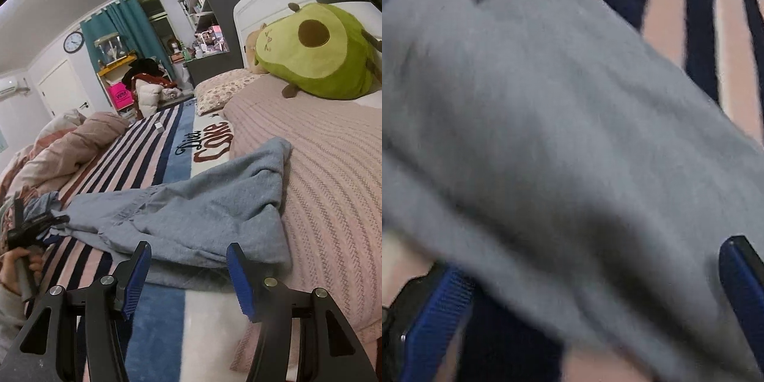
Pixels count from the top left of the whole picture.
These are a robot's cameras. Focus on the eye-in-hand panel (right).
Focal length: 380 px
Camera distance of the pants at (554, 119)?
=> 104 millimeters.
At what distance from the camera does the spot at pixel (488, 241) appear?
=> 114 millimeters.
Please determine how far apart the spot at pixel (463, 233) and the spot at pixel (488, 241) are.
=> 8 millimeters.
